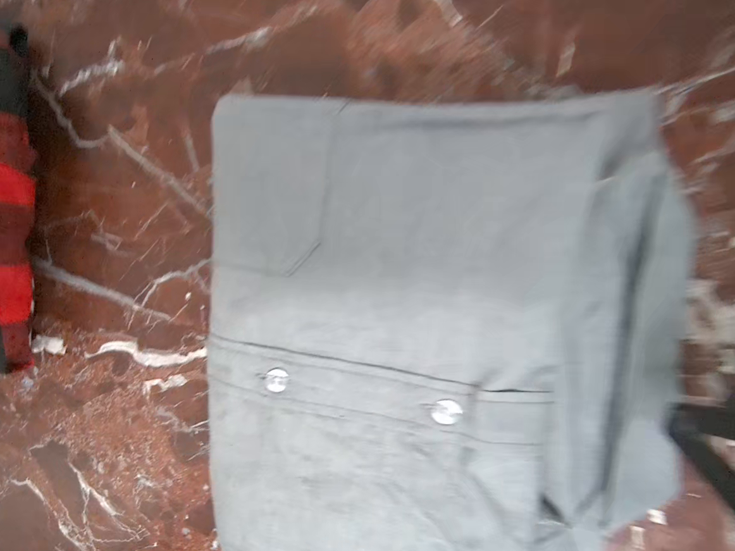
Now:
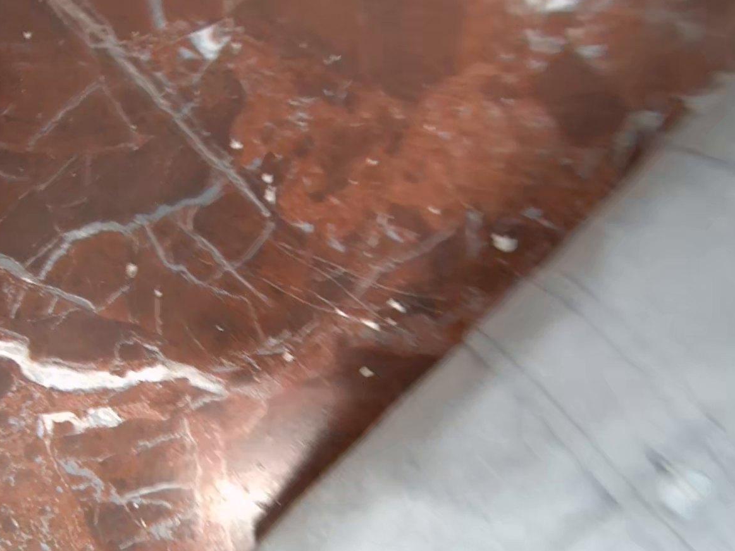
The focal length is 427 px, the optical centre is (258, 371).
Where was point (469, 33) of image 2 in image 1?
hidden
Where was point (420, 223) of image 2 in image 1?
hidden
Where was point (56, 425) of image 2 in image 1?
[152, 387]
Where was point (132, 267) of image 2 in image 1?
[188, 294]
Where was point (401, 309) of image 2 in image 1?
hidden
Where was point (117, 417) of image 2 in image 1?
[184, 380]
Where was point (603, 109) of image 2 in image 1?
hidden
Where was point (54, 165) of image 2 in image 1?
[147, 245]
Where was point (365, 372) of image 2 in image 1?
hidden
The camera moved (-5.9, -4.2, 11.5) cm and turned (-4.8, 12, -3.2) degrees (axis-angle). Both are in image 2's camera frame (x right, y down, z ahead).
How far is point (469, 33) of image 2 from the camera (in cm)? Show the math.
In image 1: hidden, so can't triangulate
Depth by eye: about 14.3 cm
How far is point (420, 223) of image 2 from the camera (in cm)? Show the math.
In image 1: hidden, so can't triangulate
Depth by eye: about 15.5 cm
